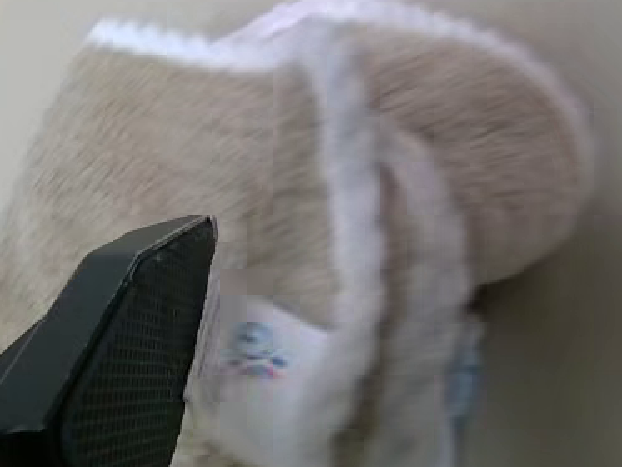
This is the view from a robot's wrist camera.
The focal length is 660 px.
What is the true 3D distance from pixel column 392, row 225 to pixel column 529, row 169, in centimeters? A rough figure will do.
Around 3 cm, point to point.
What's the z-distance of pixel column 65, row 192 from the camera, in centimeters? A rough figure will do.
Approximately 15 cm.
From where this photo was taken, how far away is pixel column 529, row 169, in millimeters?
I'd estimate 122 mm.
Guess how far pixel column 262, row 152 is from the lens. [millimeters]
Depth: 115 mm.
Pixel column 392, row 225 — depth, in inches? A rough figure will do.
About 4 in.
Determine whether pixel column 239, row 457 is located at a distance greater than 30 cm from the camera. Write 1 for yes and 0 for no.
0
